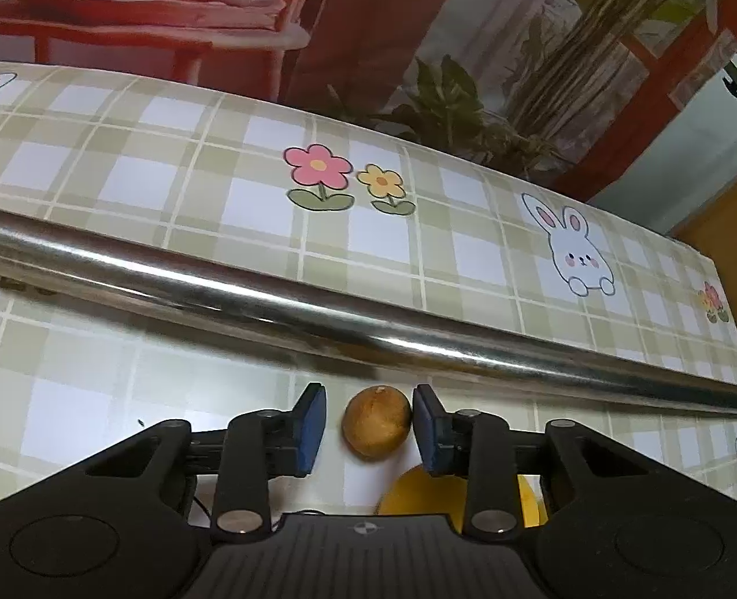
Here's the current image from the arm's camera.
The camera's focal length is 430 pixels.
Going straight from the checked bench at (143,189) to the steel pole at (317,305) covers 10.4cm.
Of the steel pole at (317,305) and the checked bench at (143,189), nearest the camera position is the steel pole.
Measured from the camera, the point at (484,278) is 23.0cm away.
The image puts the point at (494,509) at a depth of 6.3cm.
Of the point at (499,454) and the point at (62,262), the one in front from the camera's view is the point at (499,454).
